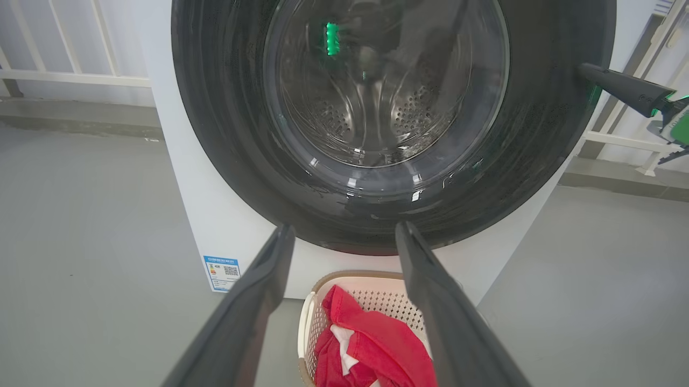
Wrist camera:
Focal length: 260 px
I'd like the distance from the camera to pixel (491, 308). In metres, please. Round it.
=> 0.60
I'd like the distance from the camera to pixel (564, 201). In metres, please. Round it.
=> 1.06
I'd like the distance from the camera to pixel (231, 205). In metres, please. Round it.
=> 0.43
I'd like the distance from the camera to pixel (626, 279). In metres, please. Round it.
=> 0.71
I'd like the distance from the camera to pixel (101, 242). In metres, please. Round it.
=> 0.66
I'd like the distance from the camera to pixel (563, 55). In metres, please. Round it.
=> 0.26
